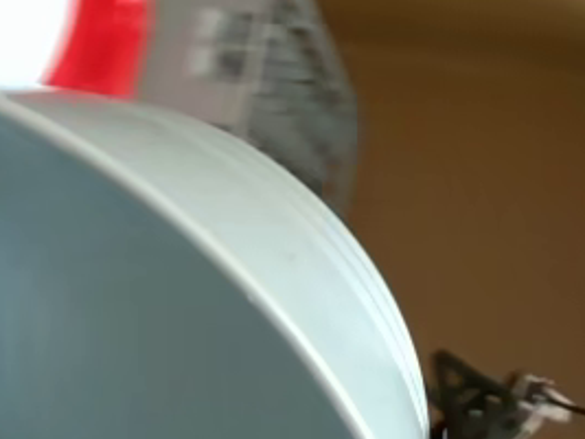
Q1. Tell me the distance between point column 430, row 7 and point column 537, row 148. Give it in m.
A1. I'd say 0.28 m.

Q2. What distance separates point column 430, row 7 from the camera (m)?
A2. I'd estimate 0.99 m.

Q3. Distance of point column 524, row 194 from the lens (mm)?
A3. I'd say 1063 mm.

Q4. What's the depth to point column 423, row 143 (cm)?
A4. Around 111 cm.

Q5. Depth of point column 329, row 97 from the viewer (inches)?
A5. Approximately 37 in.

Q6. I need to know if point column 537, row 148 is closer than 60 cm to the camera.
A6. Nope.

